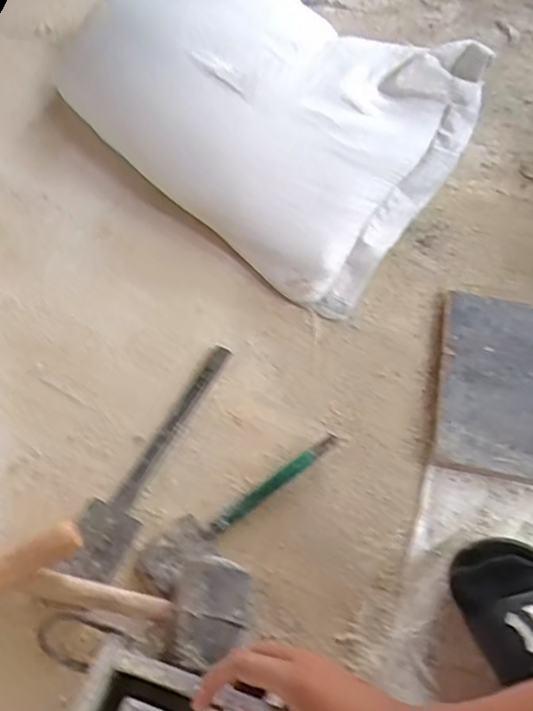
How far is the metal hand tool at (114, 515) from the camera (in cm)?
70.3
